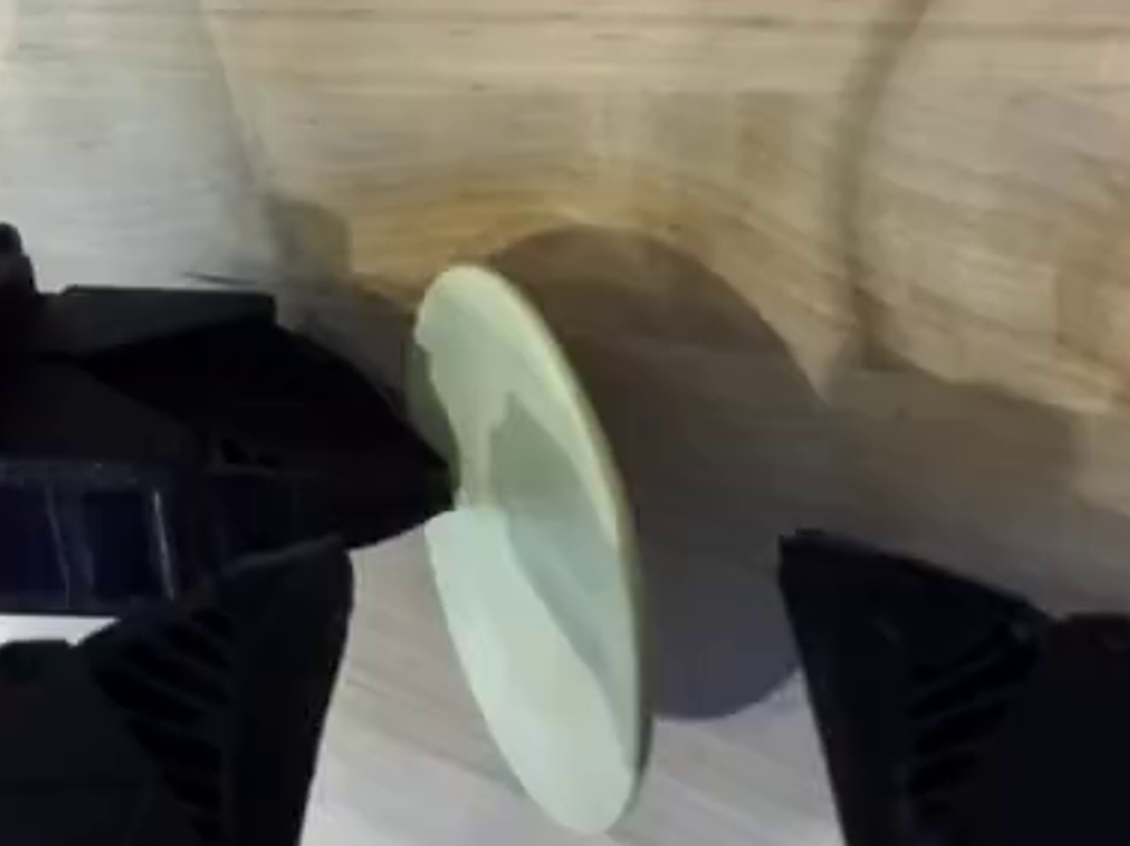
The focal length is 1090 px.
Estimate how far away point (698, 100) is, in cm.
19.1
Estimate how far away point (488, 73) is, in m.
0.215
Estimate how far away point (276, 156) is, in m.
0.262
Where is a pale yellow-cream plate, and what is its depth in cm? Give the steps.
Pixel: (533, 545)
Edge pixels: (482, 271), (583, 830)
Size in pixels = sqrt((583 - 482)^2 + (830 - 271)^2) = 568 px
Real size ≈ 11.0 cm
Depth = focal length * real size / size in pixels = 1090 * 11.0 / 568 = 21.1 cm
